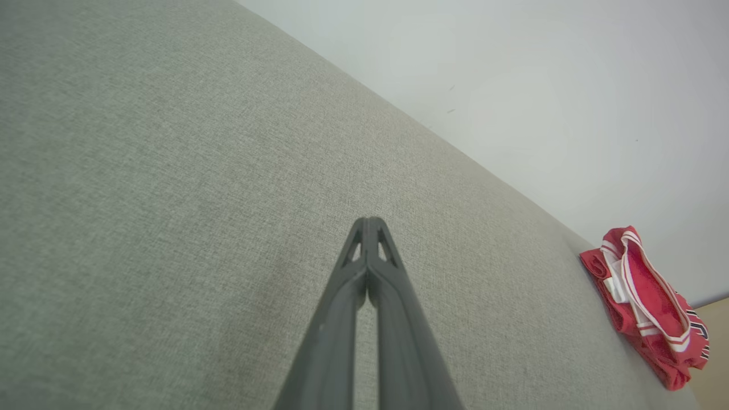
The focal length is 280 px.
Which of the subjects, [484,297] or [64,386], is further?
[484,297]

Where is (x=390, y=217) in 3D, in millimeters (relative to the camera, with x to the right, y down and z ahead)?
(23, 16, 221)

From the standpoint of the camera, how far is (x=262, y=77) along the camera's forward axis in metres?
0.25

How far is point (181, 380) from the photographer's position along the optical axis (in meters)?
0.11

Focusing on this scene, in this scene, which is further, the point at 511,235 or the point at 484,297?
the point at 511,235

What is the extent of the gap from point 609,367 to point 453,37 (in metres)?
0.53

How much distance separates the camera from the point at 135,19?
0.708 feet

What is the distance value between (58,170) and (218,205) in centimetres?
7.3

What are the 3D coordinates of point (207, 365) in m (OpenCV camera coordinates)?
(-0.066, 0.073, 0.118)

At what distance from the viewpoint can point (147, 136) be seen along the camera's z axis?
0.16 m

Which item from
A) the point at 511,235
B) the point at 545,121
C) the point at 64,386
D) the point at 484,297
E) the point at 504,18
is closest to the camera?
the point at 64,386

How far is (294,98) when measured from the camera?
0.25 m

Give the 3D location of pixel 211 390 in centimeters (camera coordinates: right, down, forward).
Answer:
(-6.3, 8.2, 11.5)

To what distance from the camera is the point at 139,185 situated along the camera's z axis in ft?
0.46

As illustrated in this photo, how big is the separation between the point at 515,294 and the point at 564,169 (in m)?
0.54

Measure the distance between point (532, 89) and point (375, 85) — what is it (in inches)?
12.23

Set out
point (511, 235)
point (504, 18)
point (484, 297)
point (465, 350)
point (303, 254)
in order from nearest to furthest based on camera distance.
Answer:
point (303, 254), point (465, 350), point (484, 297), point (511, 235), point (504, 18)

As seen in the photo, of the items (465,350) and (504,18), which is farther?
(504,18)

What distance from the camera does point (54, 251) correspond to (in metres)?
0.11

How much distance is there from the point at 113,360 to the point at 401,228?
179 millimetres

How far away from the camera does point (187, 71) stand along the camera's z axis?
0.20 metres

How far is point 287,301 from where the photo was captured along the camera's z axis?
0.15 metres

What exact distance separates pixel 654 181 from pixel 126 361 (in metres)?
0.97
